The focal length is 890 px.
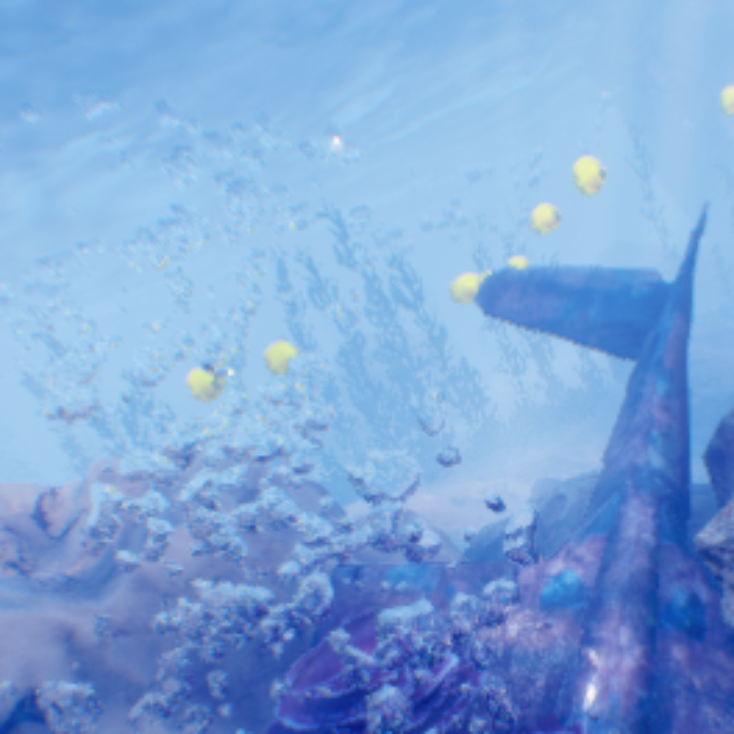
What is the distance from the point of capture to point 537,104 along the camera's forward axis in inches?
2090

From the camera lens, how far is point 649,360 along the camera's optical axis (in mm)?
9238

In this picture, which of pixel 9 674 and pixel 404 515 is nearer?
pixel 9 674

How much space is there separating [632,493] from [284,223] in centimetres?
5334

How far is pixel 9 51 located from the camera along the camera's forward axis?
22388mm

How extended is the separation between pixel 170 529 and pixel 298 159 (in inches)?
1429

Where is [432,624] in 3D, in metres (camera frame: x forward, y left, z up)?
(7.22, -0.55, -2.17)

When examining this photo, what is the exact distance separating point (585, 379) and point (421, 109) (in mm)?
20818

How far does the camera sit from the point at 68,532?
9.58 metres

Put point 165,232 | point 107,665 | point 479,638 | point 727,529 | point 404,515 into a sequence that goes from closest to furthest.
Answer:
point 727,529 → point 479,638 → point 107,665 → point 404,515 → point 165,232

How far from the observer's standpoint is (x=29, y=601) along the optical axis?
775 cm

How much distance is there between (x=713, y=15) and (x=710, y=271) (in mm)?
10251

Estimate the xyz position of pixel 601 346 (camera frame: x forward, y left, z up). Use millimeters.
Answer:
(10566, -2851, 214)

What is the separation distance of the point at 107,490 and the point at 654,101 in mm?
35882

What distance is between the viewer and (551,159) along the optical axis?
8292 centimetres

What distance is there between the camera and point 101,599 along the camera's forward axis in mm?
8196

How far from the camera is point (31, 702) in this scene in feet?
23.8

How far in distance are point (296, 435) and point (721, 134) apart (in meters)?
39.3

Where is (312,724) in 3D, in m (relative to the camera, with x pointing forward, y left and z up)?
(6.21, 0.38, -2.59)

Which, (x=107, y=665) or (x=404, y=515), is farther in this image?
(x=404, y=515)

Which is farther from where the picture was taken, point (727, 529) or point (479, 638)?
point (479, 638)

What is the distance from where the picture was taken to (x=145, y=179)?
1453 inches

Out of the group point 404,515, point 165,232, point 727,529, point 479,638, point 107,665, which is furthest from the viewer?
point 165,232
